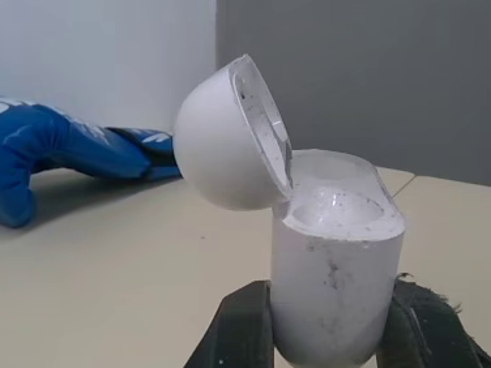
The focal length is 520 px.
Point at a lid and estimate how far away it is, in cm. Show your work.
Position in the image: (231, 135)
Endpoints: (203, 83), (261, 208)
Size in pixels = sqrt((261 - 203)^2 + (208 - 83)^2) = 138 px
Real size ≈ 2.0 cm
Distance = focal length * real size / size in pixels = 520 * 2.0 / 138 = 7.5 cm
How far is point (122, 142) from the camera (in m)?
0.551
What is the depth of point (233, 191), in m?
0.078
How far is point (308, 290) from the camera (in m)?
0.077
